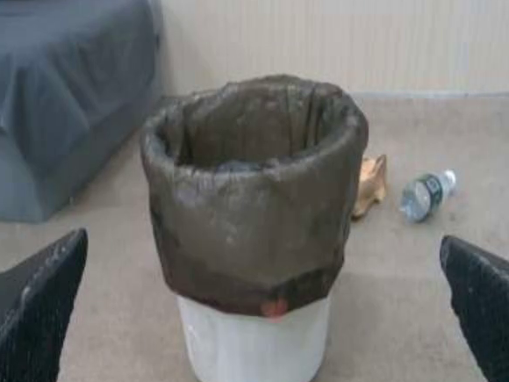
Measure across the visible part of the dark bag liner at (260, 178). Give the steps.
Actual size ~ 28.3 cm
Edge pixels: (246, 82), (280, 314)
Size in the image = sqrt((280 - 246)**2 + (314 - 82)**2) = 234 px
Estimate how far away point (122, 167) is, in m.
1.160
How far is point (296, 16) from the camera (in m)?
1.404
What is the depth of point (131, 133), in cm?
133.8
